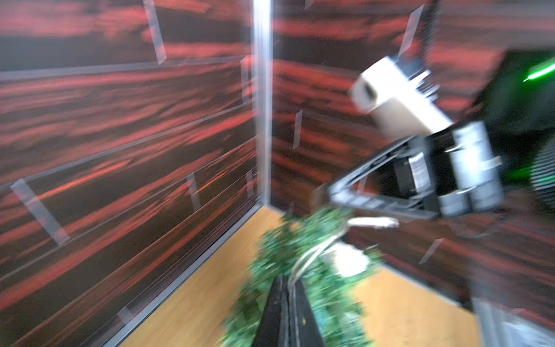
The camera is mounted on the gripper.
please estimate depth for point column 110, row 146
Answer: It's about 12.3 inches away.
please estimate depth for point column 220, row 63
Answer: It's about 18.0 inches away.
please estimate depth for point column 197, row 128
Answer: It's about 17.9 inches away.
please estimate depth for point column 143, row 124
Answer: It's about 13.8 inches away.
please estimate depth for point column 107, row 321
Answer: It's about 16.0 inches away.
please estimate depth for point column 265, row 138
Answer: It's about 26.4 inches away.
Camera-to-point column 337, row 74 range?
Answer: I'd estimate 18.8 inches.
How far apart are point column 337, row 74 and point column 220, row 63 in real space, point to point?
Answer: I'd say 11.1 inches.
